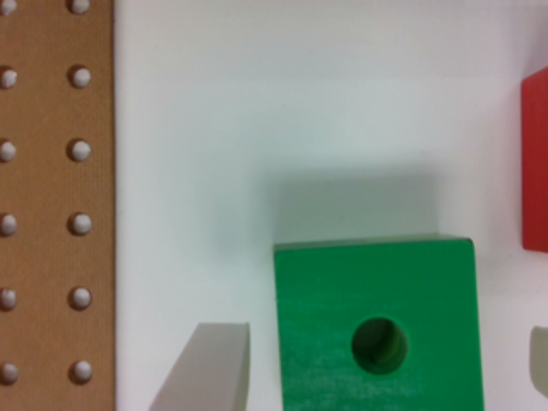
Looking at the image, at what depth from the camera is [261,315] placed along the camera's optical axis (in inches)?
3.56

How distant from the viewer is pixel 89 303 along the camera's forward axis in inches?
7.21

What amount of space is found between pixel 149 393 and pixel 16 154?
95mm

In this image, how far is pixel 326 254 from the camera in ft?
0.139

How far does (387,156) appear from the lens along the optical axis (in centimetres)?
18.7

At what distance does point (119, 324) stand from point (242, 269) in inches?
4.37

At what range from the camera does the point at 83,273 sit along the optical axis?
0.183m

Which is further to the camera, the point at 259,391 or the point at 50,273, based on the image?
the point at 50,273

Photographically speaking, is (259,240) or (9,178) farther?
(9,178)

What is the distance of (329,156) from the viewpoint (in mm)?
186

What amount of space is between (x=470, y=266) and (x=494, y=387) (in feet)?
0.183

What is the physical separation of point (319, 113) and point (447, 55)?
5.0cm

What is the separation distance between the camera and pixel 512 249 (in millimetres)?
187

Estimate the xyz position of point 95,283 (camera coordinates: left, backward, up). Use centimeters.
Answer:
(6.2, -18.3, -2.7)

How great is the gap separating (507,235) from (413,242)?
4.9cm

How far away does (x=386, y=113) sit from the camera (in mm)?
187

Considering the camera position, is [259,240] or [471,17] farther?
[471,17]

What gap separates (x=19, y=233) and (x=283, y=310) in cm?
13.0

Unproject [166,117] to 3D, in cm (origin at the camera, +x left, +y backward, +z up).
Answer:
(3.8, -18.6, 3.1)

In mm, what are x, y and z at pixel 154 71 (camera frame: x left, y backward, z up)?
(42, -186, 47)

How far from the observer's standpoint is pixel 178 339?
0.185m
